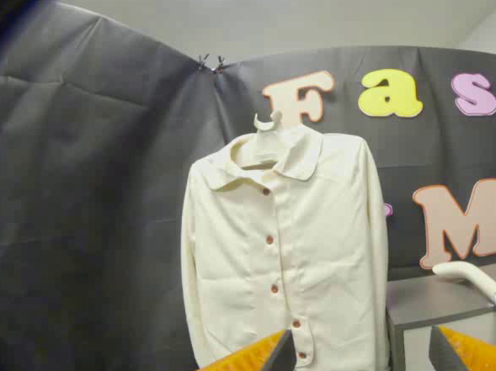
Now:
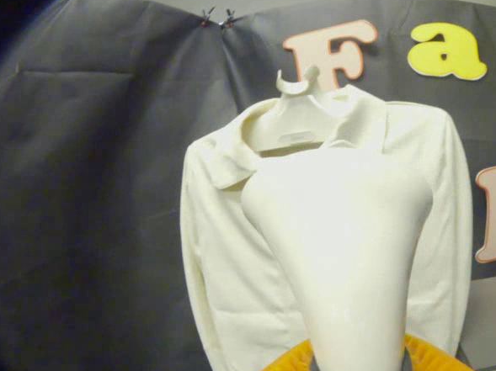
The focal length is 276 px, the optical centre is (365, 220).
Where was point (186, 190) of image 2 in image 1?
[189, 193]
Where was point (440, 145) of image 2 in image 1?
[355, 158]
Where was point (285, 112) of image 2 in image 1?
[259, 142]
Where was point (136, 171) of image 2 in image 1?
[145, 184]
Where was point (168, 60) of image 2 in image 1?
[172, 98]
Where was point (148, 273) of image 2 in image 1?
[147, 264]
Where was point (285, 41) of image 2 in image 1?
[264, 89]
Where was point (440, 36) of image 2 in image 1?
[385, 81]
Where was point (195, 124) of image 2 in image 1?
[192, 153]
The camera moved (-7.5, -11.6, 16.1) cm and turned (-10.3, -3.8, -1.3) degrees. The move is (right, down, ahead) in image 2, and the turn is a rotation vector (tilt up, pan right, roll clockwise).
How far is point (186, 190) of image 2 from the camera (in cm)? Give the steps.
Match in image 1: (189, 193)
Lens distortion: too large to triangulate
Depth by eye ~ 35.7 cm
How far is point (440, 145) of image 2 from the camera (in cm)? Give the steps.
Match in image 1: (355, 158)
Lens distortion: too large to triangulate
Depth by eye ~ 32.4 cm
